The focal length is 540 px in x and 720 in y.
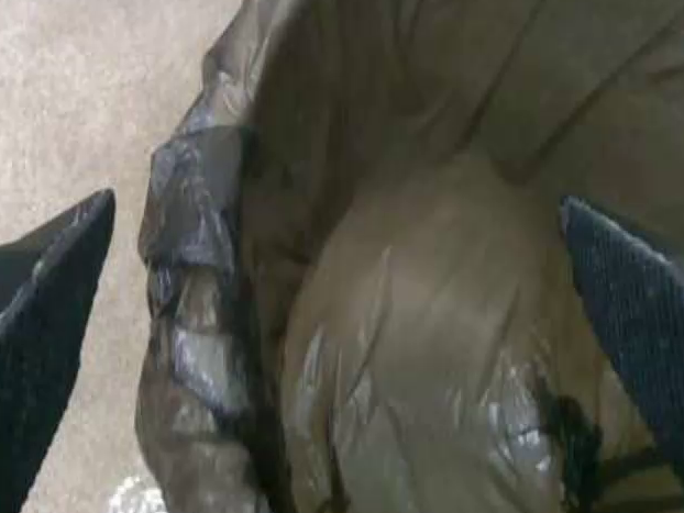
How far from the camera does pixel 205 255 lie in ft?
0.42

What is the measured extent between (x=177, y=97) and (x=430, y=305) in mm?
224

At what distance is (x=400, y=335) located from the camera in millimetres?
348

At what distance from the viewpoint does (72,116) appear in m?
0.39

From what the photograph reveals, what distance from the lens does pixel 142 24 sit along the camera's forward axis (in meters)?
0.42

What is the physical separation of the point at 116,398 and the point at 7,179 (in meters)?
0.15

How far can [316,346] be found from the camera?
0.34m

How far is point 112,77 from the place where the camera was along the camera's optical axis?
40.1cm

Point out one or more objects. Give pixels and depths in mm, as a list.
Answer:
- trash can (199, 205): 134 mm

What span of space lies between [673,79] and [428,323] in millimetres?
166

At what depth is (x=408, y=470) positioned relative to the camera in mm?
343

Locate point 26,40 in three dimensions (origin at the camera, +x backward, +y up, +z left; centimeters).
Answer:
(-39.7, 12.9, 24.9)

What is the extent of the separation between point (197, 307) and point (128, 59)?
342mm

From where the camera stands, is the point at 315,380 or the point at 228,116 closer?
the point at 228,116

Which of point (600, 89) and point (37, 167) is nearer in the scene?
point (600, 89)

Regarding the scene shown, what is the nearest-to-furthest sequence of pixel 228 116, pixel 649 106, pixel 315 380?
pixel 228 116 → pixel 649 106 → pixel 315 380

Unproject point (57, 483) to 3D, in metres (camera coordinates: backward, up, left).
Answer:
(-0.309, -0.102, 0.168)

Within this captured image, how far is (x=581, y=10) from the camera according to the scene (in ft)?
0.74
